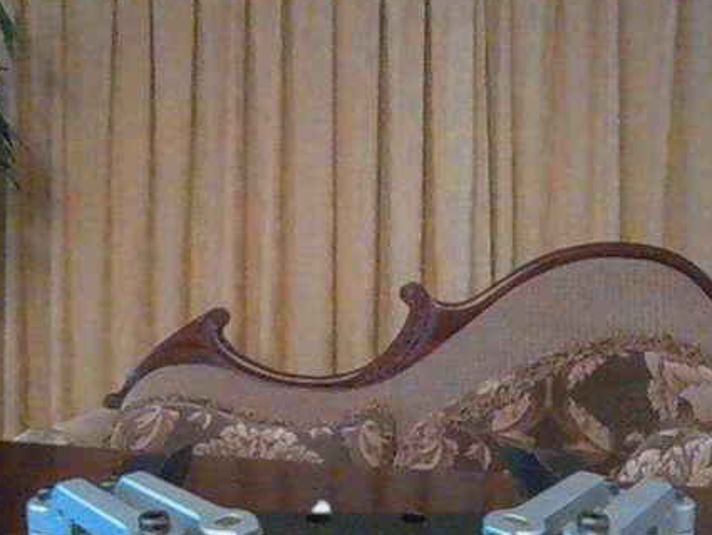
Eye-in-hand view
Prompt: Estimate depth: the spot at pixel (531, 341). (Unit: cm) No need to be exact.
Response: 166

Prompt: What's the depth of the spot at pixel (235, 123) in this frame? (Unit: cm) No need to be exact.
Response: 240

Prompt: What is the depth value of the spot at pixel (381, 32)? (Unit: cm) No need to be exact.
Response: 234

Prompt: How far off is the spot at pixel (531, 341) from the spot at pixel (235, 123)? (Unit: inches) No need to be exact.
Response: 53

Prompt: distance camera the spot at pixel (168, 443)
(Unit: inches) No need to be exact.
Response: 61

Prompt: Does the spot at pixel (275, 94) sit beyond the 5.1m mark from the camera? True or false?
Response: false

